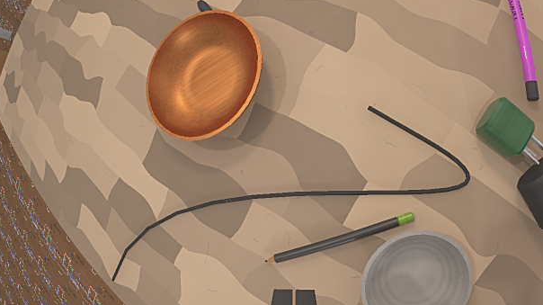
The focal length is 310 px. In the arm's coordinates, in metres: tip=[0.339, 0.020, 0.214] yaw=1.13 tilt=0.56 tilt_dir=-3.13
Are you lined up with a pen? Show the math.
Pen: pixel (342, 238)
Spot straight below the gripper: (334, 243)
Gap right in the image ≈ 0.006 m
Gap up in the image ≈ 0.004 m
Image right, in the arm's axes = (cos(yaw), sin(yaw)) = (cos(1.13), sin(1.13)) = (0.427, 0.904)
Image up, in the arm's axes = (-sin(yaw), cos(yaw)) = (-0.904, 0.427)
Move = gap right × image right + gap up × image up = 0.006 × (0.427, 0.904) + 0.004 × (-0.904, 0.427) = (-0.001, 0.007) m
Goal = tip + move = (0.339, 0.020) + (-0.001, 0.007) = (0.338, 0.027) m
Distance to move = √((-0.001)² + 0.007²) = 0.007 m
Lined up (within 0.02 m)? 0.007 < 0.02, so yes
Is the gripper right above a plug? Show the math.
Plug: pixel (508, 130)
Spot straight below the gripper: (334, 243)
Gap right in the image ≈ 0.123 m
Gap up in the image ≈ 0.084 m
Image right, in the arm's axes = (cos(yaw), sin(yaw)) = (cos(1.13), sin(1.13)) = (0.427, 0.904)
Image up, in the arm's axes = (-sin(yaw), cos(yaw)) = (-0.904, 0.427)
Move = gap right × image right + gap up × image up = 0.123 × (0.427, 0.904) + 0.084 × (-0.904, 0.427) = (-0.023, 0.147) m
Goal = tip + move = (0.339, 0.020) + (-0.023, 0.147) = (0.316, 0.167) m
Distance to move = √((-0.023)² + 0.147²) = 0.149 m
Lined up (within 0.02 m)? 0.149 ≥ 0.02, so no
